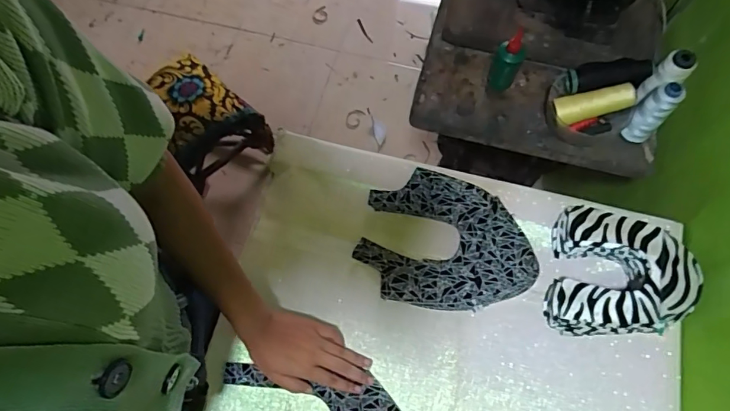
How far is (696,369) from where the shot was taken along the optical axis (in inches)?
22.64

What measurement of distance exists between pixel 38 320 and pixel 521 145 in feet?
2.25

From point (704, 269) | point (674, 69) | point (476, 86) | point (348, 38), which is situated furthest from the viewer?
point (348, 38)

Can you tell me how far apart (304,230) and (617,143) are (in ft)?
1.66

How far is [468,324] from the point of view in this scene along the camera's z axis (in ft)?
2.06

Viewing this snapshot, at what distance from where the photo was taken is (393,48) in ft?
5.76

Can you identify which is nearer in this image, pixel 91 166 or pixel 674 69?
pixel 91 166

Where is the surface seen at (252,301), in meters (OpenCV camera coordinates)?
(-0.129, 0.110, 0.531)

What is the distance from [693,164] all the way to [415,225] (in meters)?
0.45

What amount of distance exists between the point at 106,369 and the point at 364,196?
1.522ft

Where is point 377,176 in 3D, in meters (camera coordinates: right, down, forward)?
(0.019, -0.044, 0.698)

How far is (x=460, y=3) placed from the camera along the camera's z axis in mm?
887

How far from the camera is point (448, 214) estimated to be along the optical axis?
26.16 inches

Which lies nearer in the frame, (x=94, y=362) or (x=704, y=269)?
(x=94, y=362)

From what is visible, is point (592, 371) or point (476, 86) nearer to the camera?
point (592, 371)

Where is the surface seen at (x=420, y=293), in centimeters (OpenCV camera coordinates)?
(7.5, 11.9, 62.8)

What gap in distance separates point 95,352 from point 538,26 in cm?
81.6

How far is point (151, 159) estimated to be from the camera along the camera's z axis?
367 millimetres

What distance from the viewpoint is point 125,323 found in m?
0.27

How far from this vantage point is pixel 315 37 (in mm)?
1760

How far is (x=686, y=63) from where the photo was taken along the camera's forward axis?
0.65 metres

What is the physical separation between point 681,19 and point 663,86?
24.3 centimetres

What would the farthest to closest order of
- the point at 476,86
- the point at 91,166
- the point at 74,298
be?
the point at 476,86, the point at 91,166, the point at 74,298
